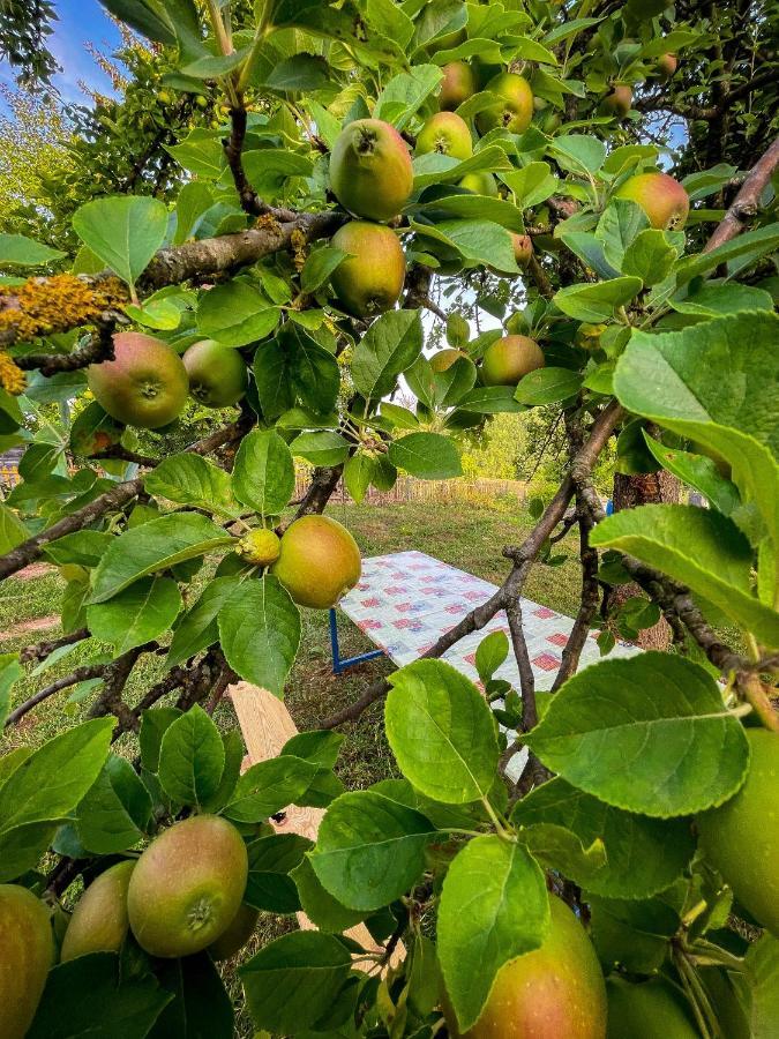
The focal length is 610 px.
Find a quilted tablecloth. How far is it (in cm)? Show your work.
Position in the image: (439, 605)
Edges: (356, 587), (637, 651)
Size in the image = √((637 - 356)² + (651 - 587)²) = 288 px
Actual size ≈ 84.0 cm
Depth = focal length · actual size / size in the image = 610 · 84.0 / 288 = 177.9 cm
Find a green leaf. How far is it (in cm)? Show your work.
Position in the image: (645, 735)
Edges: (544, 717), (747, 756)
Size in the image = √((747 - 544)² + (756 - 717)²) = 207 px
Actual size ≈ 8.0 cm
Depth = focal length · actual size / size in the image = 610 · 8.0 / 207 = 23.6 cm
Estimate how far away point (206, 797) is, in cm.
34.3
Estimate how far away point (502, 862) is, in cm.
25.8
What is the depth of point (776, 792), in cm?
22.5
